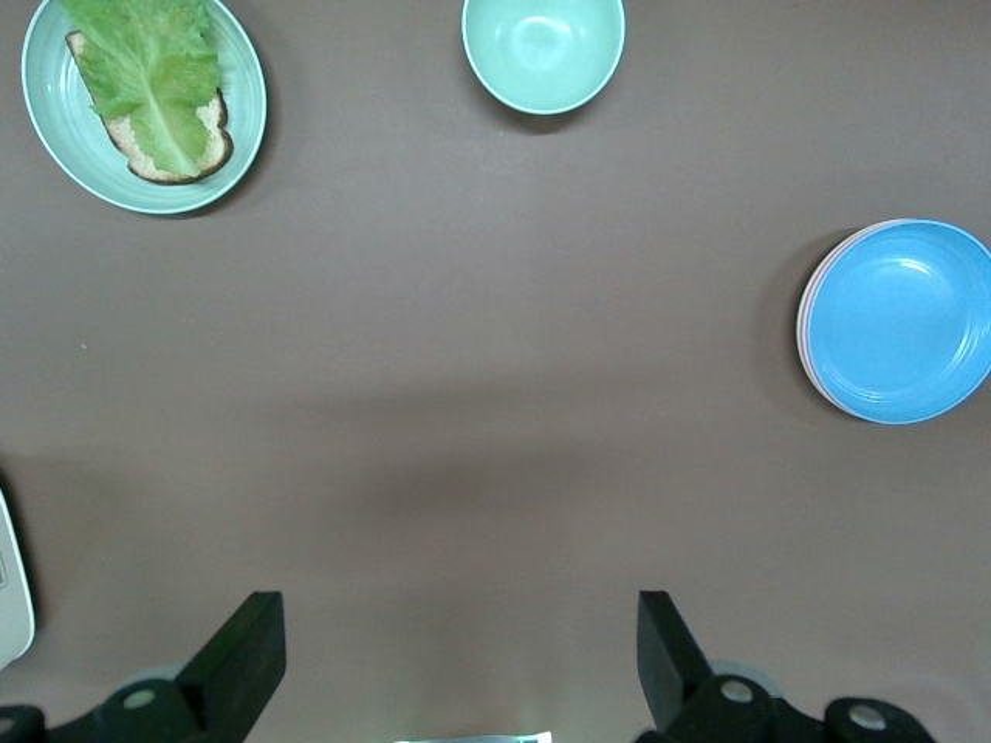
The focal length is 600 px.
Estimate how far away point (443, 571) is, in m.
0.639
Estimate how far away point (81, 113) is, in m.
0.525
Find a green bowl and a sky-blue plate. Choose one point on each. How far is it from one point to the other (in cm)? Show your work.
Green bowl: at (542, 54), depth ≈ 53.4 cm
Sky-blue plate: at (900, 308), depth ≈ 59.9 cm
Gap across the image ≈ 42.6 cm
Depth gap = 59.9 - 53.4 = 6.5 cm
Distance = √(gap across the image² + depth gap²) = √(42.6² + 6.5²) = 43.1 cm
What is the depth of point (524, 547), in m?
0.637
